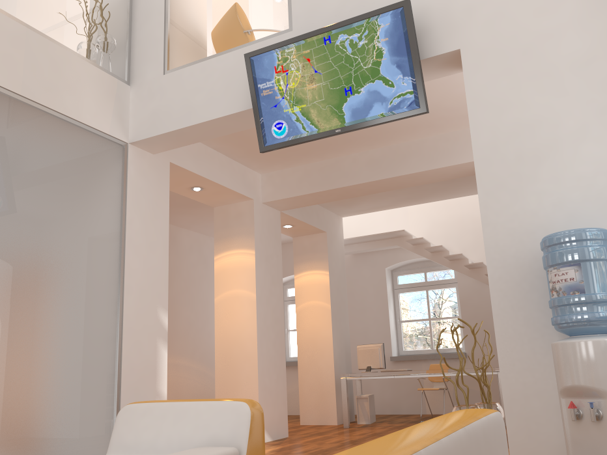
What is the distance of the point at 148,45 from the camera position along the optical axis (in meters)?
5.67

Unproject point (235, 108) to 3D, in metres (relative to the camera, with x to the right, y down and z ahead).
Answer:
(-0.59, -1.03, 5.00)

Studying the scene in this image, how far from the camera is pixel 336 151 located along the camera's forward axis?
707 centimetres

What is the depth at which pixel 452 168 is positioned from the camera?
21.8 feet

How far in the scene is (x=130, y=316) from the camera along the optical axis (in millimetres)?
5199

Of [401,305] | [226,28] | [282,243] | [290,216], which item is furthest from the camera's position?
[401,305]

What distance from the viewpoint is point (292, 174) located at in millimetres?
7514

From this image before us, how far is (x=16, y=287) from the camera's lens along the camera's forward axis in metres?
4.24

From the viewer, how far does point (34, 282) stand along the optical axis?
14.4 ft

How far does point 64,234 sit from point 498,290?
337cm

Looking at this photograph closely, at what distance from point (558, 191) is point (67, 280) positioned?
146 inches

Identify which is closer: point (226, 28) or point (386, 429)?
point (226, 28)

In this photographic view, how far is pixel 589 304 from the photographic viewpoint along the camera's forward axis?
3.06 m

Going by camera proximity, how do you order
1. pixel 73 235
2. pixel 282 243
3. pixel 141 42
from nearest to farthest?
pixel 73 235
pixel 141 42
pixel 282 243

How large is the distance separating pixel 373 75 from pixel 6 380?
3.42m

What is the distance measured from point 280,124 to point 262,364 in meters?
3.51

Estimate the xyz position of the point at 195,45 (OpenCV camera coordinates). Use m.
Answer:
(-1.02, -1.71, 5.40)

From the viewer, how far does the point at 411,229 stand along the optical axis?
35.3 ft

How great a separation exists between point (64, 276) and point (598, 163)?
397 cm

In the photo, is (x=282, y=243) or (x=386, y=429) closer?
(x=386, y=429)

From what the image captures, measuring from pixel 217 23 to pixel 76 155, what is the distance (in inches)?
69.0

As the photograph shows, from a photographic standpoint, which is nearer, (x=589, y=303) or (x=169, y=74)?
(x=589, y=303)

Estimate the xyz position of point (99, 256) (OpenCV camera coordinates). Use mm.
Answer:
(-1775, 249, 5000)
